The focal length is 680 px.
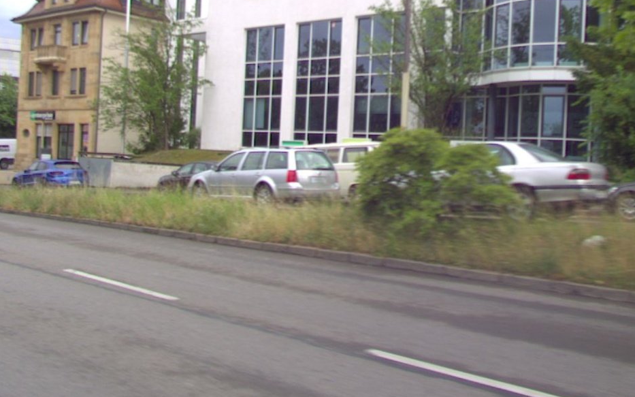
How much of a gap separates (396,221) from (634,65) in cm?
1153

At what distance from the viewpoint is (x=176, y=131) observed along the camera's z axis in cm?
3724

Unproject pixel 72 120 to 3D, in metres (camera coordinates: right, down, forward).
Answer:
(-16.41, -5.13, 46.48)

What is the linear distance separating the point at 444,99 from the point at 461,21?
9.64 ft

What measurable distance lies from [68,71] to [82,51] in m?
1.99

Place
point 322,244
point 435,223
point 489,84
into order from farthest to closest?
point 489,84 > point 322,244 > point 435,223

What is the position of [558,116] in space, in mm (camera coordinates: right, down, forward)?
(9257, -3032, 25432)

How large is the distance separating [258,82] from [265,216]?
2143cm

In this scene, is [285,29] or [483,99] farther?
[285,29]

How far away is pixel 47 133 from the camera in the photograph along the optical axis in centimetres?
4896

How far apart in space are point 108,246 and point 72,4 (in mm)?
37905

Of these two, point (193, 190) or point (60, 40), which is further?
point (60, 40)

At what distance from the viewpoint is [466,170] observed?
387 inches

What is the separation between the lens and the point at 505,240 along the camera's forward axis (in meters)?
9.53

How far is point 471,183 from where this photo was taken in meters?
10.4

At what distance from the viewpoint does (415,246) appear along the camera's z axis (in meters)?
10.3

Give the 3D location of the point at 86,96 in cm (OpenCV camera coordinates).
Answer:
(-1519, -660, 4542)

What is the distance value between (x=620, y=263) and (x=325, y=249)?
15.6ft

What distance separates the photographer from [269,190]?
15.2m

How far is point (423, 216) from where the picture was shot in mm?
10208

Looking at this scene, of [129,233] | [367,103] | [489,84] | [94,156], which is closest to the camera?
[129,233]

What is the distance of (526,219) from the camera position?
9.75 metres

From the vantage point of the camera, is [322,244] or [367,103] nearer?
[322,244]
